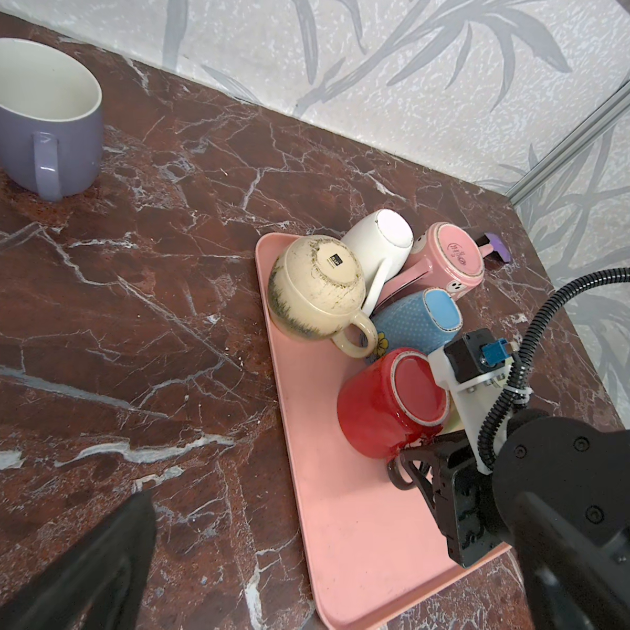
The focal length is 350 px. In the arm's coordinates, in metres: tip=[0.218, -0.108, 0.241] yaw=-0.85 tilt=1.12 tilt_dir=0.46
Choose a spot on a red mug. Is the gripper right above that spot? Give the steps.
Red mug: at (393, 408)
Where the gripper would land: (186, 549)
Error right in the image ≈ 0.143 m
Error up in the image ≈ 0.099 m
Image right, in the arm's axes = (cos(yaw), sin(yaw)) = (cos(-0.85), sin(-0.85)) = (0.660, -0.751)
Image up, in the arm's axes = (-sin(yaw), cos(yaw)) = (0.751, 0.660)
Move = error right × image right + error up × image up = 0.143 × (0.660, -0.751) + 0.099 × (0.751, 0.660) = (0.169, -0.042) m
Goal = tip + move = (0.218, -0.108) + (0.169, -0.042) = (0.387, -0.150) m
Length of the move = √(0.169² + (-0.042)²) = 0.174 m
Lined up (within 0.02 m)? 0.174 ≥ 0.02, so no
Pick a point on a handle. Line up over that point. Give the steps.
Handle: at (46, 145)
Where the gripper would land: (186, 549)
Error right in the image ≈ -0.170 m
Error up in the image ≈ 0.249 m
Image right, in the arm's axes = (cos(yaw), sin(yaw)) = (cos(-0.85), sin(-0.85)) = (0.660, -0.751)
Image up, in the arm's axes = (-sin(yaw), cos(yaw)) = (0.751, 0.660)
Move = error right × image right + error up × image up = -0.170 × (0.660, -0.751) + 0.249 × (0.751, 0.660) = (0.075, 0.292) m
Goal = tip + move = (0.218, -0.108) + (0.075, 0.292) = (0.293, 0.184) m
Length of the move = √(0.075² + 0.292²) = 0.301 m
Lined up before moving (within 0.02 m)? 0.301 ≥ 0.02, so no
